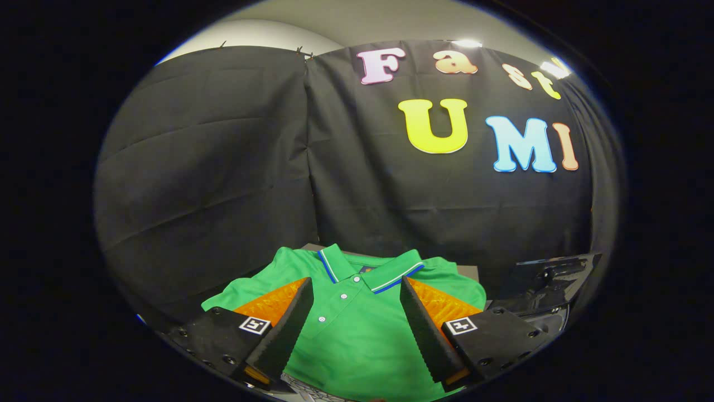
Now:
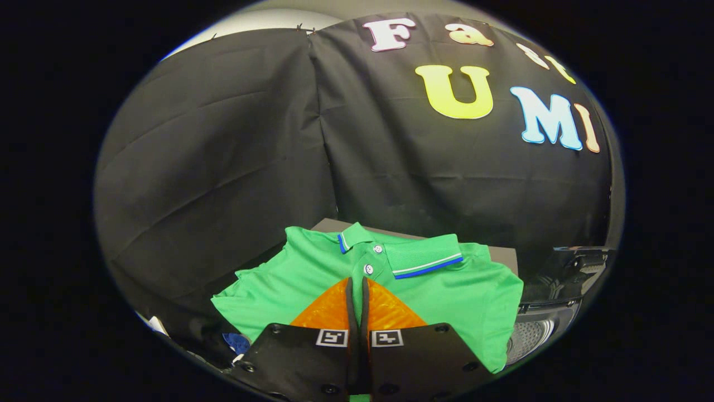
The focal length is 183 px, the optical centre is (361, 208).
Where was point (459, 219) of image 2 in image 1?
[433, 247]
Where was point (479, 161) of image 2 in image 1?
[452, 193]
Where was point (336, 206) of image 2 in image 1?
[317, 236]
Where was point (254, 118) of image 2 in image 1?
[248, 144]
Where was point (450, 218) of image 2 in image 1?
[424, 247]
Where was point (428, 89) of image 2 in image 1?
[408, 125]
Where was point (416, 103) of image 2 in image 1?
[397, 138]
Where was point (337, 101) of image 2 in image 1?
[324, 134]
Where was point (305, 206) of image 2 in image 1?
[289, 233]
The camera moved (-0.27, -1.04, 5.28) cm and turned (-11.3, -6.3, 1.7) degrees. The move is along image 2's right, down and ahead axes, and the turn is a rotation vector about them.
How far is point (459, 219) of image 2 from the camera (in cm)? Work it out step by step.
In image 1: (433, 247)
Lens distortion: too large to triangulate
Depth: about 78.6 cm
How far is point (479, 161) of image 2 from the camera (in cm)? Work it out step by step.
In image 1: (452, 193)
Lens distortion: too large to triangulate
Depth: about 63.6 cm
